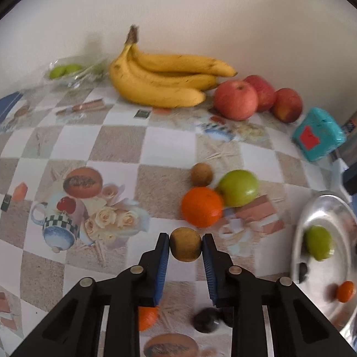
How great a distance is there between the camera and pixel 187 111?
25.2cm

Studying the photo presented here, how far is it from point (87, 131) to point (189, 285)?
22.9cm

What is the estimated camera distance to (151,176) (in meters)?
0.19

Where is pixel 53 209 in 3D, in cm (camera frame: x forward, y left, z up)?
(14.8, 14.1, -3.2)

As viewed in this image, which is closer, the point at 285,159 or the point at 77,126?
the point at 77,126

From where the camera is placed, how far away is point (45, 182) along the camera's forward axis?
0.16 m

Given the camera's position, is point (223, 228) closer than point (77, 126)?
Yes

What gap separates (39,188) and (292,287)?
25.1 cm

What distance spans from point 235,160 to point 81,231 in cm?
20.3

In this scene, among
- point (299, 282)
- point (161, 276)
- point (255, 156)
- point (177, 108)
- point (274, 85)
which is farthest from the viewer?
point (274, 85)

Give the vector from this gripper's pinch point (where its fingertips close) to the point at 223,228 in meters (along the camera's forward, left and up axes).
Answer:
(0.040, -0.044, -0.006)

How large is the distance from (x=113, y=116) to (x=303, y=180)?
31.5cm

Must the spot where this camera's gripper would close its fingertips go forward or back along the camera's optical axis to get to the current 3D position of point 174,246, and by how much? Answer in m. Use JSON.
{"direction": "back", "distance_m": 0.018}

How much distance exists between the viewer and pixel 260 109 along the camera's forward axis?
284mm

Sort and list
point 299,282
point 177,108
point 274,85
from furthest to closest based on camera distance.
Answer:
1. point 274,85
2. point 177,108
3. point 299,282

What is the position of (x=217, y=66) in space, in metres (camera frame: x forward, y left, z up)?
(0.244, -0.066, 0.197)

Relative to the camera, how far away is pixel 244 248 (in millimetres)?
158

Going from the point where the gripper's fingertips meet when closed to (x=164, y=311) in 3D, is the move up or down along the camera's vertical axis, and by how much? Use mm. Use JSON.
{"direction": "down", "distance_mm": 73}

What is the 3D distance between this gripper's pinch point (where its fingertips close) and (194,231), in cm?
1.6

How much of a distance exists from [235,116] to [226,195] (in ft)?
0.49

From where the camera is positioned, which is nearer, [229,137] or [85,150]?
[85,150]

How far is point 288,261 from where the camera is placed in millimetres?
154

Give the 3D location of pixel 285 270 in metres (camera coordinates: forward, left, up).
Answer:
(0.148, -0.126, -0.107)

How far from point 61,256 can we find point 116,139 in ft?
0.51

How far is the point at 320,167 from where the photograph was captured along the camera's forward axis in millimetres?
254

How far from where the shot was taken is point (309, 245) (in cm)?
15.6

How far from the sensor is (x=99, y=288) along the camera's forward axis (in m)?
0.06
